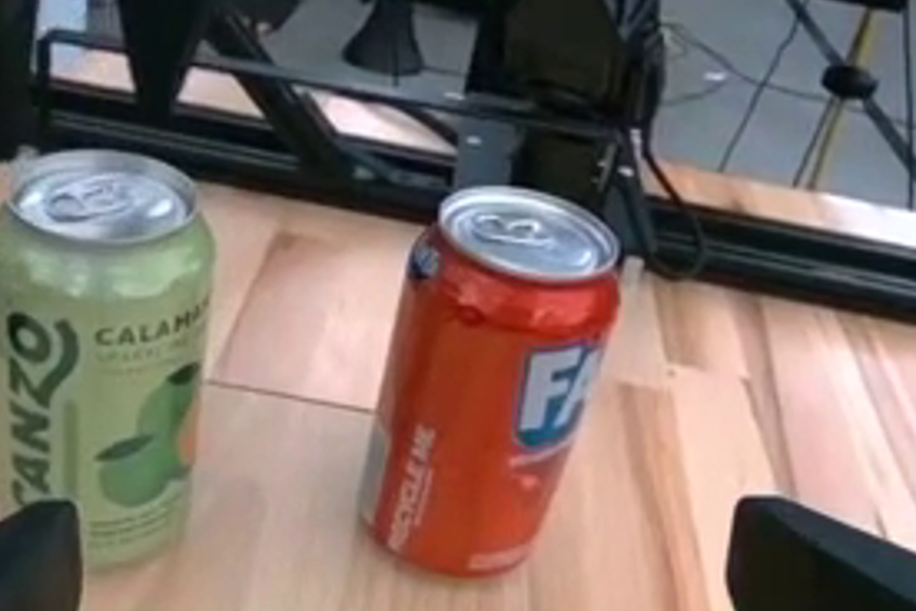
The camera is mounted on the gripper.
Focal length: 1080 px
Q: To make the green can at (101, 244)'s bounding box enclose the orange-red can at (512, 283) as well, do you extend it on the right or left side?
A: Right
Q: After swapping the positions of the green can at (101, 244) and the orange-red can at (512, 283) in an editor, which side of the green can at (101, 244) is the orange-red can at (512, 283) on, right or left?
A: Left
